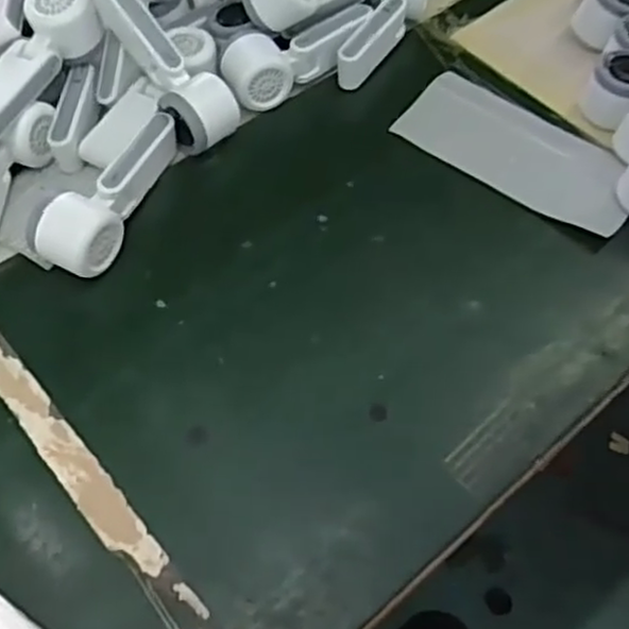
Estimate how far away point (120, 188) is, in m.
0.588
